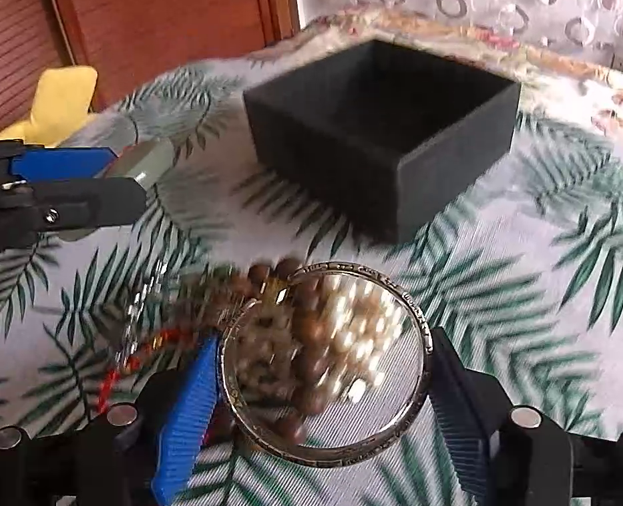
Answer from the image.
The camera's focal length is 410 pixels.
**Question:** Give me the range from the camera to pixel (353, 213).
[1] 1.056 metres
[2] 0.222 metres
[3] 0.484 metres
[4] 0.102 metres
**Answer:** 2

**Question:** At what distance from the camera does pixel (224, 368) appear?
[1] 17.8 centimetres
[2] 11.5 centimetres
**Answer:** 2

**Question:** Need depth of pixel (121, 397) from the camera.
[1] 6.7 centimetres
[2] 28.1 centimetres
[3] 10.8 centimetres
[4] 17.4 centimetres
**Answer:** 4

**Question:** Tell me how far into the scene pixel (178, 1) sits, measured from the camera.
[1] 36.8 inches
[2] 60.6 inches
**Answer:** 1

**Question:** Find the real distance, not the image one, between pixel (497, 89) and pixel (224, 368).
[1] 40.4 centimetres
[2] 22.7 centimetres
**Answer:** 2

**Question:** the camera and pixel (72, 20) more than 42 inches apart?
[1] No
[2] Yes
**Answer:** 1

